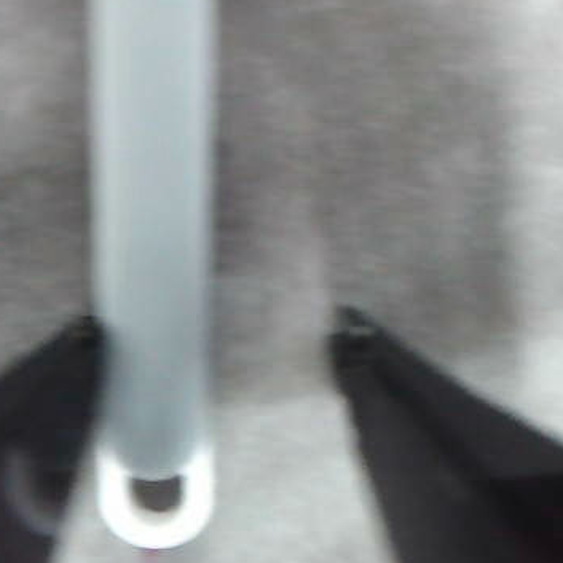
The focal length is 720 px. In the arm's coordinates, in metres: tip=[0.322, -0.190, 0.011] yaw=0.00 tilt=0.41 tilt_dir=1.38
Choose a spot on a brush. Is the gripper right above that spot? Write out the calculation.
Brush: pixel (152, 123)
Where the gripper would land: (220, 334)
Offset right in the image ≈ -0.012 m
Offset up in the image ≈ 0.036 m
Image right, in the arm's axes = (cos(yaw), sin(yaw)) = (cos(0.00), sin(0.00)) = (1.000, 0.000)
Image up, in the arm's axes = (-sin(yaw), cos(yaw)) = (0.000, 1.000)
Move = offset right × image right + offset up × image up = -0.012 × (1.000, 0.000) + 0.036 × (0.000, 1.000) = (-0.012, 0.036) m
New position = tip + move = (0.322, -0.190) + (-0.012, 0.036) = (0.310, -0.154) m
Distance to move = √((-0.012)² + 0.036²) = 0.038 m
Lined up (within 0.02 m)? 0.038 ≥ 0.02, so no
